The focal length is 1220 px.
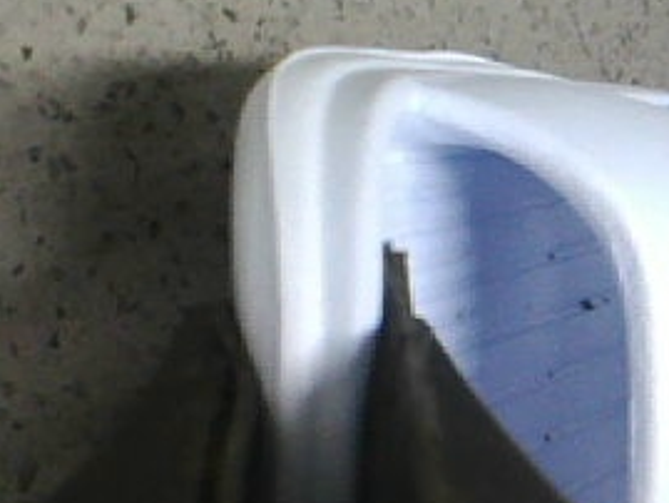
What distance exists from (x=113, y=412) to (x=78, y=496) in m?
0.08

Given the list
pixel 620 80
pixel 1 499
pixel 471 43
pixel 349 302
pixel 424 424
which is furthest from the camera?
pixel 620 80

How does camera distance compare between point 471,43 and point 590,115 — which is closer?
point 590,115

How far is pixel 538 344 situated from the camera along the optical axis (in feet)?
0.56

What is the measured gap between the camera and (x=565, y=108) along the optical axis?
0.539 feet

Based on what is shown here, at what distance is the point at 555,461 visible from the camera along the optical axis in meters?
0.17

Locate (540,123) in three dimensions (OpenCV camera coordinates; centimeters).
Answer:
(2.7, -1.7, 15.8)

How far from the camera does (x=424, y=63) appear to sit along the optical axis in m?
0.19

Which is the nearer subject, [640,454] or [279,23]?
[640,454]

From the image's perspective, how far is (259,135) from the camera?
13.4 centimetres

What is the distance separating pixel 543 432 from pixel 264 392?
6.7 cm

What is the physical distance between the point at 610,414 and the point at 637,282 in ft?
0.06

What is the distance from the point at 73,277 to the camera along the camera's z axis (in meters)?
0.16

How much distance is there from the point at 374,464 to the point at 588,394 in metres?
0.07

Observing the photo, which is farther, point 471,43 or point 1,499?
point 471,43

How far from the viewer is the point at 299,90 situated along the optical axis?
0.14 metres

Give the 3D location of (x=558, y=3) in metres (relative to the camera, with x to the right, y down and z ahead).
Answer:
(0.047, -0.051, 0.250)

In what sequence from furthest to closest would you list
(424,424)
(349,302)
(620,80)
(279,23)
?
(620,80) > (279,23) > (349,302) > (424,424)

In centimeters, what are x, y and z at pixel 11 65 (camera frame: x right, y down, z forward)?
(-4.3, -2.5, 16.0)

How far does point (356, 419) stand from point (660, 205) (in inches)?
2.54

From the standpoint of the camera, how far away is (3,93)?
15.9cm

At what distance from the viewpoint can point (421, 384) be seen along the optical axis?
105mm
